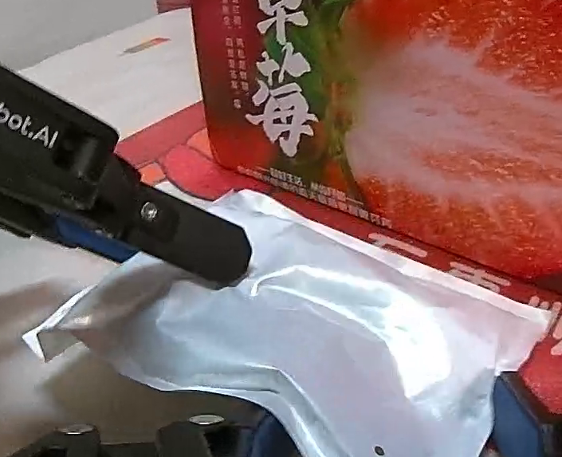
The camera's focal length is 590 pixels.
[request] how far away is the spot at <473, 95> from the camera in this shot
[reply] 0.178 m.
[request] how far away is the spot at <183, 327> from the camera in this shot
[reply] 0.151 m.
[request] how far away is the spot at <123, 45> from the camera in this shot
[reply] 0.532 m.
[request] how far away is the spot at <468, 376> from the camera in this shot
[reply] 0.136 m.
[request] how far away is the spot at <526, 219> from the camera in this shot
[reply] 0.186 m.
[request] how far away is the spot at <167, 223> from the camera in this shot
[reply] 0.150 m.
